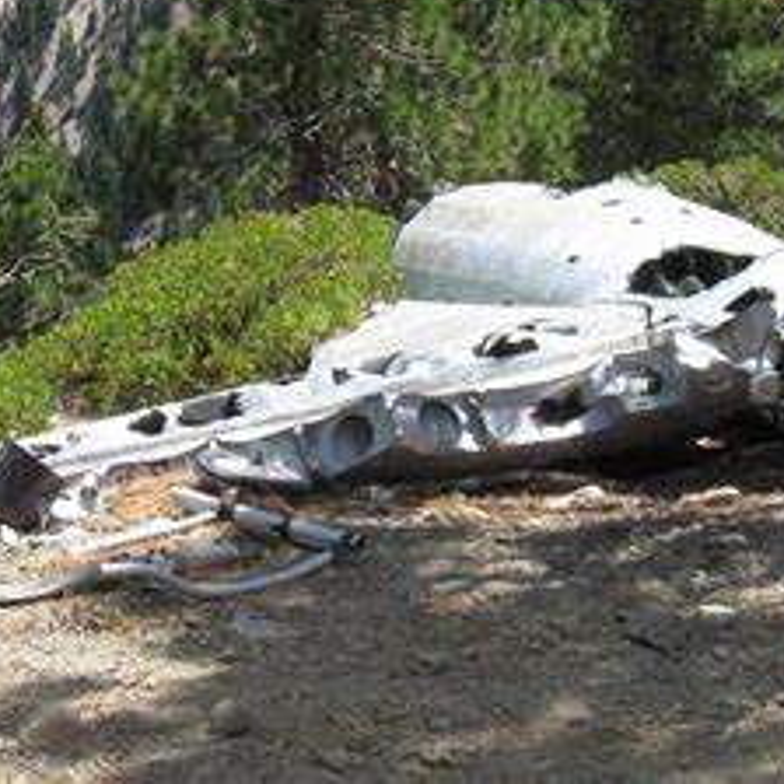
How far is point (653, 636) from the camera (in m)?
5.258
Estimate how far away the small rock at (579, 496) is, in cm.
688.9
